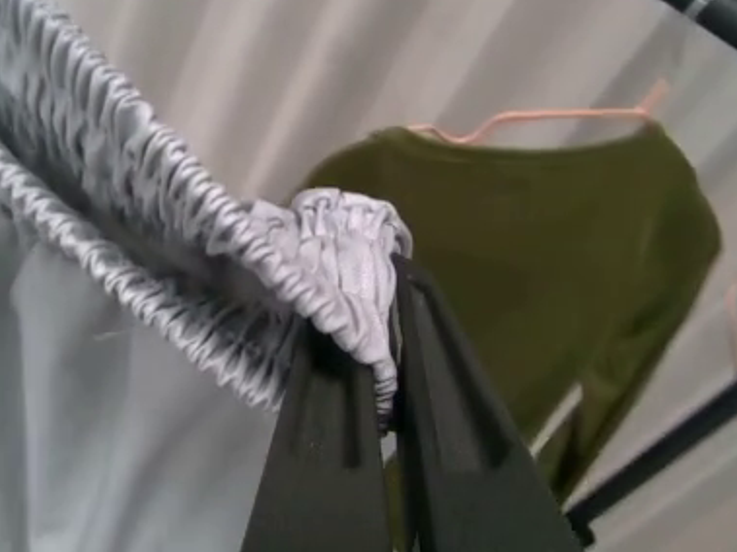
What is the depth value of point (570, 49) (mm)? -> 1030
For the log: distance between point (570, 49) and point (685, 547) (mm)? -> 1017
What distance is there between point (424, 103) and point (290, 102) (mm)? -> 275
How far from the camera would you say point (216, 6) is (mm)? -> 1217
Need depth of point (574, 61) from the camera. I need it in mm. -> 1034
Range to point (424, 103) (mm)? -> 1149
